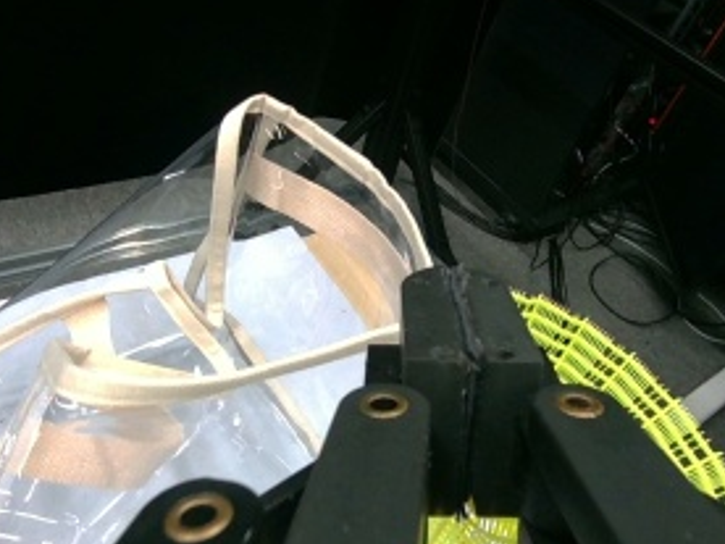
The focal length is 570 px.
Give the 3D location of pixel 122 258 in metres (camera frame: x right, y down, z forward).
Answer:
(-0.132, -0.007, 0.326)

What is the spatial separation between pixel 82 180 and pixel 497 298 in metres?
1.336

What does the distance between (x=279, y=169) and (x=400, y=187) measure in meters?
1.379

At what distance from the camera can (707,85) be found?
33.22 inches

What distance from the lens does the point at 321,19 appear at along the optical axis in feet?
4.501

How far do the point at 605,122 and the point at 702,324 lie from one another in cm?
64.4

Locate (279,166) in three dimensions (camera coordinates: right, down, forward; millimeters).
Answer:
(-46, -60, 331)

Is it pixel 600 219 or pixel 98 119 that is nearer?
pixel 98 119

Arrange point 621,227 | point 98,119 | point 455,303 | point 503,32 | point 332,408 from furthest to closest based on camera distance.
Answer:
point 621,227 > point 503,32 > point 98,119 > point 332,408 > point 455,303

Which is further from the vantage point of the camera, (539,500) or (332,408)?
(332,408)

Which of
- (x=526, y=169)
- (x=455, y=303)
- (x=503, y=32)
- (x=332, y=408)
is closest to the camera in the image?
(x=455, y=303)

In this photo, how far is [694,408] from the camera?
1.304 m

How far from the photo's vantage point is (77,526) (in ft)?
1.061

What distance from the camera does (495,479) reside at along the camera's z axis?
0.268 ft

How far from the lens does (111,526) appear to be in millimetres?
329

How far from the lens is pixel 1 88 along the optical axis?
104.1 cm

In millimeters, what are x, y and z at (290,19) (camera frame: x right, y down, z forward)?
(-161, -573, 1317)

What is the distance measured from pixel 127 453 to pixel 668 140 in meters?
1.797

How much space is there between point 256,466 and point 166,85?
106.7 cm

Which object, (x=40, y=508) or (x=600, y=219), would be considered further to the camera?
(x=600, y=219)

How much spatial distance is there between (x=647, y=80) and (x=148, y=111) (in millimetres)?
1318

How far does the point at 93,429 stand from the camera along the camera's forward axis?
269 mm

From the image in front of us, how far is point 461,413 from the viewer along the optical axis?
8.1cm
